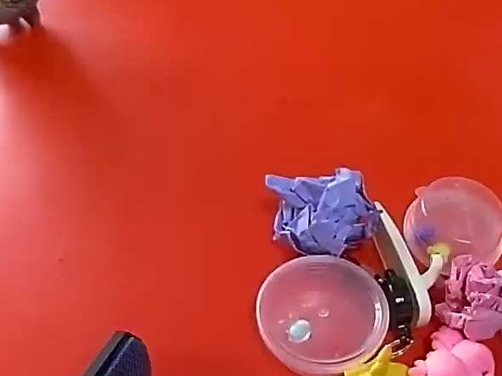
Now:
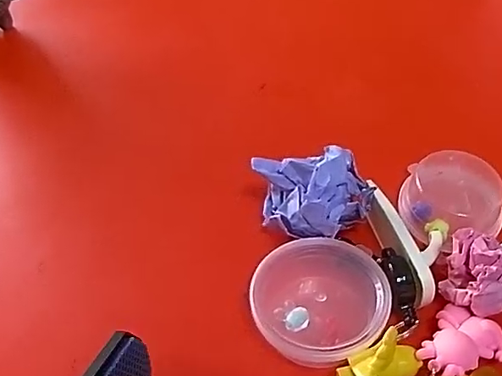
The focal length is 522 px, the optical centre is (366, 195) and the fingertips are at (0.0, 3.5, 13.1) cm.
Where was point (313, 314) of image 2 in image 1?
[315, 327]
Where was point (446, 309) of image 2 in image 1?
[440, 331]
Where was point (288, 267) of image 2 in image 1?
[294, 281]
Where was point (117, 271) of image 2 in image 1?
[132, 272]
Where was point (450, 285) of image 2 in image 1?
[446, 308]
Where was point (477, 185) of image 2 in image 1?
[480, 212]
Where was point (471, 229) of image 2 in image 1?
[470, 256]
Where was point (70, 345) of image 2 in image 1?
[82, 341]
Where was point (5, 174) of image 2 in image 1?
[27, 169]
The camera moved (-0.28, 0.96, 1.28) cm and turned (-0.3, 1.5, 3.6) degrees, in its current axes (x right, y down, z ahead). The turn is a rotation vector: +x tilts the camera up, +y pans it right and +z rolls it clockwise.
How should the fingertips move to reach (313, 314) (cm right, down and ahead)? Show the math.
Same point in image 1: (315, 327)
Lens distortion: too large to triangulate
Depth ~ 23.3 cm
Right of the camera = (x - centre x) * depth / focal length = (313 - 366) * 23.3 / 522 = -2.4 cm
Down from the camera = (y - centre y) * depth / focal length = (314 - 195) * 23.3 / 522 = 5.3 cm
Offset = (right, down, depth) - fingertips = (-2.4, 5.3, 23.3) - (0.0, 3.5, 13.1) = (-2.4, 1.8, 10.2) cm
Between the fingers? no
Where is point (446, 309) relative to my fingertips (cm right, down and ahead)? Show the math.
Same point in image 1: (440, 331)
Lens distortion: too large to triangulate
Depth ~ 23.6 cm
Right of the camera ~ 3.7 cm
Down from the camera ~ 5.3 cm
Offset = (right, down, depth) - fingertips = (3.7, 5.3, 23.6) - (0.0, 3.5, 13.1) = (3.7, 1.8, 10.5) cm
Between the fingers? no
